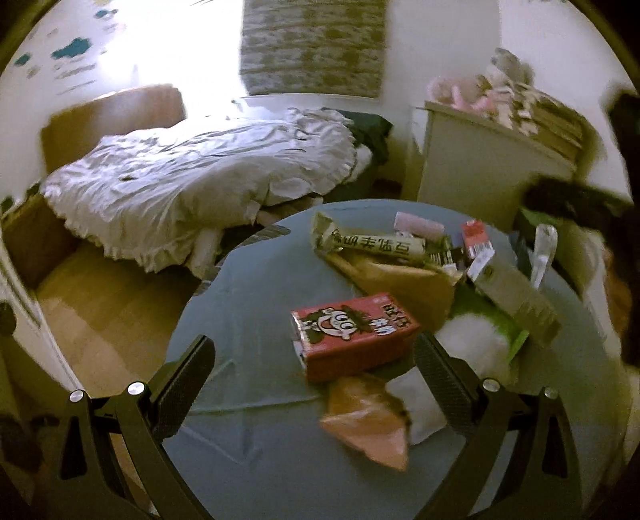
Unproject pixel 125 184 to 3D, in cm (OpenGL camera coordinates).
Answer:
(-85.6, 37.5, -82.1)

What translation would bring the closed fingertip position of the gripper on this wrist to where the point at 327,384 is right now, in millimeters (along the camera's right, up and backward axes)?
(9, -49, -31)

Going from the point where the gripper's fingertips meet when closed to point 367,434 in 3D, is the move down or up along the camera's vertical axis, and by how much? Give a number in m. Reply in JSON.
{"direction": "down", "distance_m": 0.057}

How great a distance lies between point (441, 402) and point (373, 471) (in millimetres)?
90

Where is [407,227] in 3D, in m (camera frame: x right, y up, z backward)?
(0.127, 0.055, -0.320)

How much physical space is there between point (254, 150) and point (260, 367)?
4.136ft

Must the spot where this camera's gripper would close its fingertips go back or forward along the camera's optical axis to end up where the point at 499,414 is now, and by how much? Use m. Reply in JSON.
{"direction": "back", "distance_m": 0.085}

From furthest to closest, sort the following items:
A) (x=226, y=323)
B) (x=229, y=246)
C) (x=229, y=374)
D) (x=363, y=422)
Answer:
(x=229, y=246)
(x=226, y=323)
(x=229, y=374)
(x=363, y=422)

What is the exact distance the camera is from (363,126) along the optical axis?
1.399 m

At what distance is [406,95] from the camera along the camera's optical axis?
1.399 m

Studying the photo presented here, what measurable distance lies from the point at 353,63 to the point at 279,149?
3.616 ft

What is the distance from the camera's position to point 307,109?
170.5cm

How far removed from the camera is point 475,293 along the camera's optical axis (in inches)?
7.62

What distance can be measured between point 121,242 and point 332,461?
3.268ft

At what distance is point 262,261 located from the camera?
0.868 ft

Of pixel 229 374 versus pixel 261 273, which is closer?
pixel 229 374

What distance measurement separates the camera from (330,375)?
15.2 cm

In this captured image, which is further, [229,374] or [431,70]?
[431,70]

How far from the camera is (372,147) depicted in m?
1.395

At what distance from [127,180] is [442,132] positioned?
1.380 metres

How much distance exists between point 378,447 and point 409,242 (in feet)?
0.565

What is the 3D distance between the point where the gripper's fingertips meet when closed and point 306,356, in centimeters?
2.1

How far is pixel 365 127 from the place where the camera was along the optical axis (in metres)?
1.386

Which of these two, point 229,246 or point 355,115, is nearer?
point 229,246

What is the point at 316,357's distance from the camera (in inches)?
5.57

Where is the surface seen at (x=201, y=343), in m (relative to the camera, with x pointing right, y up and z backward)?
(-0.047, -0.032, -0.091)

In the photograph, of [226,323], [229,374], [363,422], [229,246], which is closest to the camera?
[363,422]
